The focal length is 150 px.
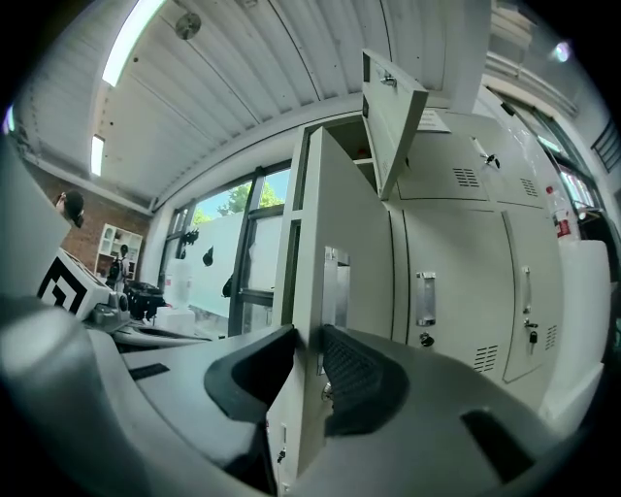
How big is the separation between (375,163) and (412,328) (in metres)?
0.418

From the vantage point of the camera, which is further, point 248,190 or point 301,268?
point 248,190

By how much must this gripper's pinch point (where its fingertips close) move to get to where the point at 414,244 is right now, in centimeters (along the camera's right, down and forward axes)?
(23.2, -7.4, 17.2)

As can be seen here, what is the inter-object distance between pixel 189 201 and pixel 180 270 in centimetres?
210.3

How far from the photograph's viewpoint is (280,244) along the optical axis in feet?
1.327

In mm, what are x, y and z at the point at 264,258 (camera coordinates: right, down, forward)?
(-435, 48, 1358)

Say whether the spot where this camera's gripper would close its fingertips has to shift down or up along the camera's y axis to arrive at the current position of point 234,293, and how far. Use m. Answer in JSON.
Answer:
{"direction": "down", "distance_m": 0.333}

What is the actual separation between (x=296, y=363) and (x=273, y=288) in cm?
121.0

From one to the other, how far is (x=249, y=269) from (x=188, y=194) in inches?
85.15

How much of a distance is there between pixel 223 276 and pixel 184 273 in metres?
0.447

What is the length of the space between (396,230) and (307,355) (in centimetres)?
30.7

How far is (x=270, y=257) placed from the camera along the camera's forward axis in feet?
4.378

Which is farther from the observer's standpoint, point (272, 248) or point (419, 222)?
point (272, 248)

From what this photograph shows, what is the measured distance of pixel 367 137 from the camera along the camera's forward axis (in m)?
0.523

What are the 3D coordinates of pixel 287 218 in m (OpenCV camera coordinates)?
(-0.066, -0.101, 0.417)

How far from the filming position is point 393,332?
0.254 meters

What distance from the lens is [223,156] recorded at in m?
1.542

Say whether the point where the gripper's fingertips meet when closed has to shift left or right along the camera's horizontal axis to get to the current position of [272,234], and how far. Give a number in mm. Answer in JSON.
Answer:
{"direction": "left", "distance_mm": 363}

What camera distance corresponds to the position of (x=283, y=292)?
36.8 cm

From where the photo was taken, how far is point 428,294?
0.245 m

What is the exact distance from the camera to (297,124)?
46.83 inches

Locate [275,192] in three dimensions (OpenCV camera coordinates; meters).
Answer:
(-0.396, -0.684, 1.559)

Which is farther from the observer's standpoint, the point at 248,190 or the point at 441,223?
the point at 248,190

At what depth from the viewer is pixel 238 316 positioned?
1306 mm

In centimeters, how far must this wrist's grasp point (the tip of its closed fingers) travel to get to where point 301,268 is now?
4.2

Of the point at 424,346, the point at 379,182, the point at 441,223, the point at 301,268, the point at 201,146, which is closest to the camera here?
the point at 301,268

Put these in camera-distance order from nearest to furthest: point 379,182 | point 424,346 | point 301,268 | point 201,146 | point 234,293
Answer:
point 301,268
point 424,346
point 379,182
point 234,293
point 201,146
